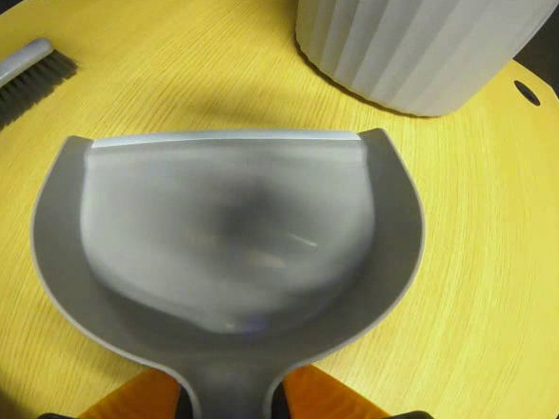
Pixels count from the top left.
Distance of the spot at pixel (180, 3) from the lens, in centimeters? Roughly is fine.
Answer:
27 cm
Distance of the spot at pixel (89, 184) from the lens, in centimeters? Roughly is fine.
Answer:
16 cm
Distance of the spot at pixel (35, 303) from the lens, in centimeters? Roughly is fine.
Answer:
13 cm
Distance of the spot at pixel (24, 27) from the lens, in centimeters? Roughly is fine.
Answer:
24 cm
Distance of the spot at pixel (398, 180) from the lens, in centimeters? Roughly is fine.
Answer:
16 cm
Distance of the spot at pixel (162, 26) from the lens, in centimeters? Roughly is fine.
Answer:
24 cm
